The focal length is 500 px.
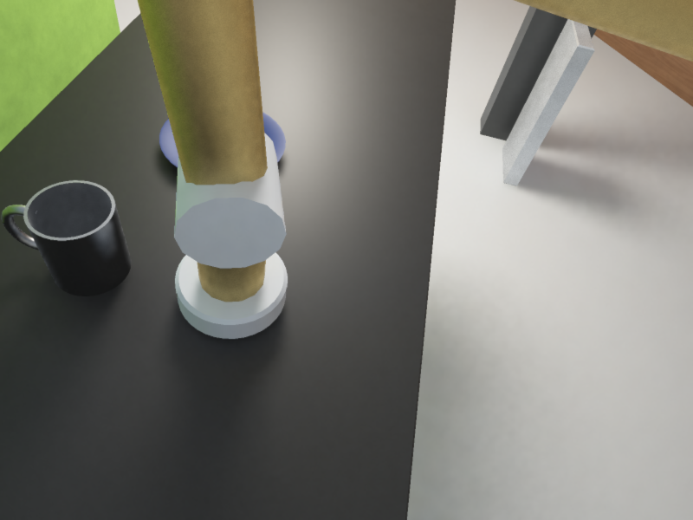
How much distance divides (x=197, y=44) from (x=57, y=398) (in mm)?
342

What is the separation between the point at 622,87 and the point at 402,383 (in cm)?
247.5

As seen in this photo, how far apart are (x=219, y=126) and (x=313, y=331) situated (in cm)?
26.2

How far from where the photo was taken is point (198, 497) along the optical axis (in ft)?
1.36

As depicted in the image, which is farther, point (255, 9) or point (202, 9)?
point (255, 9)

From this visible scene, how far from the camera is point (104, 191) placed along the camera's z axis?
489mm

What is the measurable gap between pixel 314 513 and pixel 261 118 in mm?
324

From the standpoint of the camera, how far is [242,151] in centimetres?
35.7

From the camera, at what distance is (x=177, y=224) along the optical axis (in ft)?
1.24

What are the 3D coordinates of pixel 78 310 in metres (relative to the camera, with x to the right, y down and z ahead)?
(-0.270, 0.051, 0.503)

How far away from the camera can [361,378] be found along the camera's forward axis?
506 millimetres

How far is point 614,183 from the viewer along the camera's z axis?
1913mm

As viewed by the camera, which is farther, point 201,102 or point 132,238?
point 132,238

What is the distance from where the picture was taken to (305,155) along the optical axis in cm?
70.5

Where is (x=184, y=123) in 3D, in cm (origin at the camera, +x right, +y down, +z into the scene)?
(-10.8, -9.1, 33.3)

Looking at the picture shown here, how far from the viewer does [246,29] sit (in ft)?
0.98

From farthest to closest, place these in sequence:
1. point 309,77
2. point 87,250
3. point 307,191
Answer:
point 309,77 → point 307,191 → point 87,250

